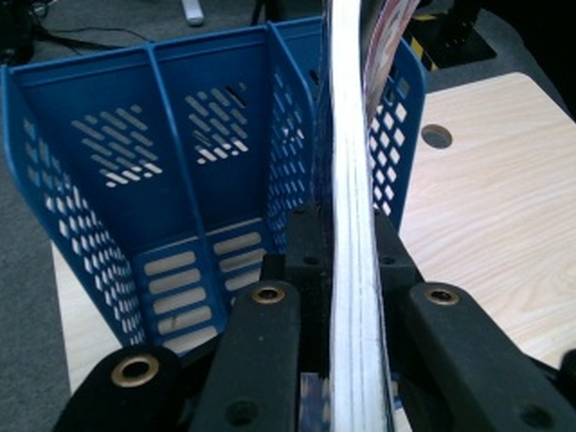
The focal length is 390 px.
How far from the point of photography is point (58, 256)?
46.3 cm

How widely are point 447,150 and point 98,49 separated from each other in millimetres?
1576

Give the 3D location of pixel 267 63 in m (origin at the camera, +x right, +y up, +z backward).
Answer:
(-0.016, 0.117, -0.302)

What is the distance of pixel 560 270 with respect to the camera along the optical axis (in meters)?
0.50

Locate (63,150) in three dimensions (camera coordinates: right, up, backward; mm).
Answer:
(-170, 50, -302)

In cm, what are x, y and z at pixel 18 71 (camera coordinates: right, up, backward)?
(-16.3, 8.8, -24.0)

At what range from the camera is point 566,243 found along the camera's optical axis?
0.52 metres

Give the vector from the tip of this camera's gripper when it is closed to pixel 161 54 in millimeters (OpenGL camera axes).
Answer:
(-99, 117, -155)

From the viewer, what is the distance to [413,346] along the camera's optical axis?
74mm

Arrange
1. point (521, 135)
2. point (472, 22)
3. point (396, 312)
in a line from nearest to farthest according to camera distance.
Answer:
point (396, 312) < point (521, 135) < point (472, 22)

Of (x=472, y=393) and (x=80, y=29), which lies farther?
(x=80, y=29)

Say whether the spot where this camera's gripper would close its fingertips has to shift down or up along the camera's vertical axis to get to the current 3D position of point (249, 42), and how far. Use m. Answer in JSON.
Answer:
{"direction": "up", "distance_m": 0.133}

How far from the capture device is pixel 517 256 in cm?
50.2

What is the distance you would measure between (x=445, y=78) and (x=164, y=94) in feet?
5.34

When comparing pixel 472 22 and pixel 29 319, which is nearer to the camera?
pixel 29 319

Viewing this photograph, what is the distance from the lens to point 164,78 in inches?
11.16

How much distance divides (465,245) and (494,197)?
10.0cm

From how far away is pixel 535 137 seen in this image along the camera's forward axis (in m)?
0.61

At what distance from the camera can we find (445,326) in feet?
0.21

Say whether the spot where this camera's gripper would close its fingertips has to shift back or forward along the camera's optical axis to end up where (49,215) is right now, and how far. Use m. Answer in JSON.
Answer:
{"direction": "forward", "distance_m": 0.121}

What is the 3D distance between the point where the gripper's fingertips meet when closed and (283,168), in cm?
23.5

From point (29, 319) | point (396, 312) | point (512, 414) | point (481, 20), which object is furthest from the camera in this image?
point (481, 20)

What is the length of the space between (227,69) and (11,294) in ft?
3.48

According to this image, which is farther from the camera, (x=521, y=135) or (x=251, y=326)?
(x=521, y=135)

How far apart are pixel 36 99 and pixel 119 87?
52 mm

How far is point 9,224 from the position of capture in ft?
3.76

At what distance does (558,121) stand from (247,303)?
748 millimetres
